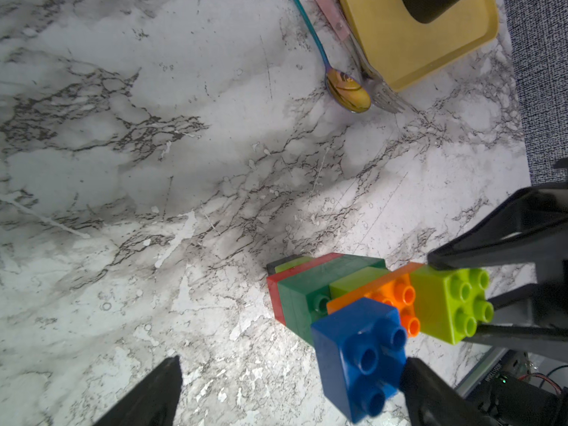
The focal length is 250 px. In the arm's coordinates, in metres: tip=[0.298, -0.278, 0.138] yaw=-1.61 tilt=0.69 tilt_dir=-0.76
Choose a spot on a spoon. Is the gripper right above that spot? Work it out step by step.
Spoon: at (347, 91)
Spot straight below the gripper: (214, 298)
Gap right in the image ≈ 0.123 m
Gap up in the image ≈ 0.180 m
Image right, in the arm's axes = (cos(yaw), sin(yaw)) = (cos(-1.61), sin(-1.61)) = (-0.039, -0.999)
Image up, in the arm's axes = (-sin(yaw), cos(yaw)) = (0.999, -0.039)
Move = gap right * image right + gap up * image up = 0.123 * (-0.039, -0.999) + 0.180 * (0.999, -0.039) = (0.175, -0.130) m
New position = tip + move = (0.298, -0.278) + (0.175, -0.130) = (0.473, -0.408) m
Distance to move = sqrt(0.175^2 + (-0.130)^2) = 0.218 m
Lined up (within 0.02 m)? 0.218 >= 0.02, so no
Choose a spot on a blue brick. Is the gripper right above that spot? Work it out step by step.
Blue brick: at (359, 352)
Spot straight below the gripper: (214, 298)
Gap right in the image ≈ 0.013 m
Gap up in the image ≈ 0.013 m (measured in the arm's xy plane; from this camera angle, the point appears below the landing spot)
Image right, in the arm's axes = (cos(yaw), sin(yaw)) = (cos(-1.61), sin(-1.61)) = (-0.039, -0.999)
Image up, in the arm's axes = (-sin(yaw), cos(yaw)) = (0.999, -0.039)
Move = gap right * image right + gap up * image up = 0.013 * (-0.039, -0.999) + 0.013 * (0.999, -0.039) = (0.012, -0.013) m
New position = tip + move = (0.298, -0.278) + (0.012, -0.013) = (0.310, -0.291) m
Distance to move = sqrt(0.012^2 + (-0.013)^2) = 0.018 m
Lined up (within 0.02 m)? 0.018 < 0.02, so yes
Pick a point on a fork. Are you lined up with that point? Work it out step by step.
Fork: at (387, 100)
Spot straight below the gripper: (214, 298)
Gap right in the image ≈ 0.188 m
Gap up in the image ≈ 0.190 m
Image right, in the arm's axes = (cos(yaw), sin(yaw)) = (cos(-1.61), sin(-1.61)) = (-0.039, -0.999)
Image up, in the arm's axes = (-sin(yaw), cos(yaw)) = (0.999, -0.039)
Move = gap right * image right + gap up * image up = 0.188 * (-0.039, -0.999) + 0.190 * (0.999, -0.039) = (0.182, -0.195) m
New position = tip + move = (0.298, -0.278) + (0.182, -0.195) = (0.480, -0.473) m
Distance to move = sqrt(0.182^2 + (-0.195)^2) = 0.267 m
Lined up (within 0.02 m)? 0.267 >= 0.02, so no
